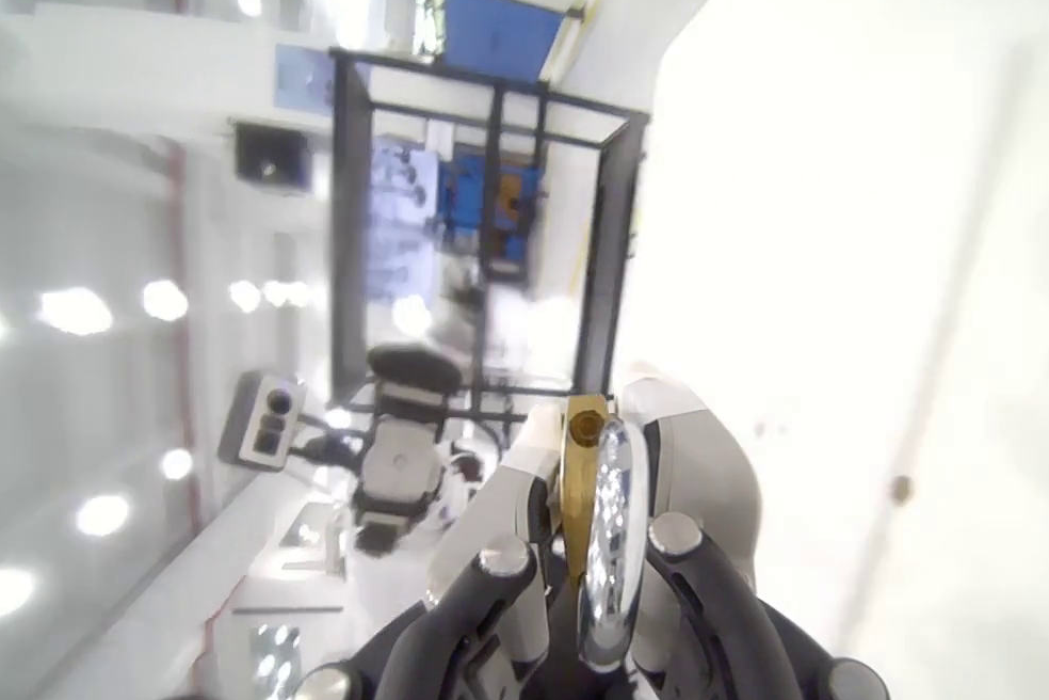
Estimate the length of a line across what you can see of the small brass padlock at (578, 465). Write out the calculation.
Real span ≈ 3.2 cm
Endpoints: (566, 549), (590, 395)
Span in the image = √((590 - 566)² + (549 - 395)²) = 156 px
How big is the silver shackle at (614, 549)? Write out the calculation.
Real span ≈ 4.6 cm
Endpoints: (600, 671), (631, 419)
Span in the image = √((631 - 600)² + (671 - 419)²) = 254 px
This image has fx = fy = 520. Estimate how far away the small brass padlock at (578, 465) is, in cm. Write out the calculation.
Distance from the camera = focal length × real span / span in the image = 520 × 3.2 / 156 = 10.7 cm
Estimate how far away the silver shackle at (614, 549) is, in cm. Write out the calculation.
Distance from the camera = focal length × real span / span in the image = 520 × 4.6 / 254 = 9.4 cm
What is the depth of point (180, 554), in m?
4.907
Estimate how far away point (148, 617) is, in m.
4.343
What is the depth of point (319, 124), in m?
3.590
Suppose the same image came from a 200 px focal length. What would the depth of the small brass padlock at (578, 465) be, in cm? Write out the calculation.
Distance from the camera = focal length × real span / span in the image = 200 × 3.2 / 156 = 4.1 cm
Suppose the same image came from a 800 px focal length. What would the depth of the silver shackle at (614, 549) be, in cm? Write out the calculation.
Distance from the camera = focal length × real span / span in the image = 800 × 4.6 / 254 = 14.5 cm
